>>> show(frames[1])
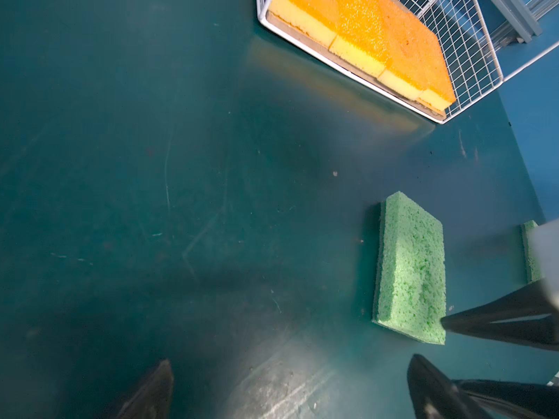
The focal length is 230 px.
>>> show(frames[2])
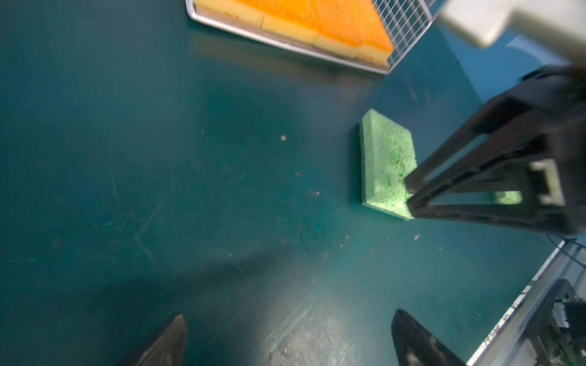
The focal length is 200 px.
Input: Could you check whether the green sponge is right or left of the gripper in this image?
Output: Right.
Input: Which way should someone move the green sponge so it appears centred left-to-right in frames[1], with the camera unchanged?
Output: Left.
